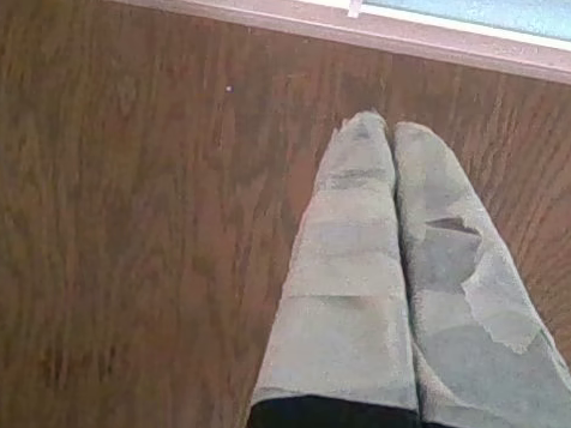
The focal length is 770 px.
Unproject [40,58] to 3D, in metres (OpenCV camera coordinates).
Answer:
(-0.182, -0.116, 0.577)

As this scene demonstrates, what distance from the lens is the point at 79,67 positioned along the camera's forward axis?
57.8 cm

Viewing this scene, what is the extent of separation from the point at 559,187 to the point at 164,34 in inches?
12.54

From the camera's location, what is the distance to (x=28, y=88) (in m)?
0.580

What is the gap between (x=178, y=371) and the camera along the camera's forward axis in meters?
0.600

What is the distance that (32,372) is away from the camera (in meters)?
0.602

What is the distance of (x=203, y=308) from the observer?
1.953ft

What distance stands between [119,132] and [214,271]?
0.126 m

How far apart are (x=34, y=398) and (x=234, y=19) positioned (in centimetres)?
32.6

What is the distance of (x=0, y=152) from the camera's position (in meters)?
0.585

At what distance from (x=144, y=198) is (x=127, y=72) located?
0.311 ft

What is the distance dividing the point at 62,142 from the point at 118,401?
202 millimetres

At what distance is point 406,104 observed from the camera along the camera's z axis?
57.5 centimetres

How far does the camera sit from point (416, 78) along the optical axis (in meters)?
0.575

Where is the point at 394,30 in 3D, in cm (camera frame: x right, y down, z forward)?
(7.7, -12.9, 53.8)

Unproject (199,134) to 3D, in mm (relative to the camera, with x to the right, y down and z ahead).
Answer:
(-64, -59, 582)

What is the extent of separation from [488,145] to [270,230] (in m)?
0.177

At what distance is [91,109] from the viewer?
581 mm
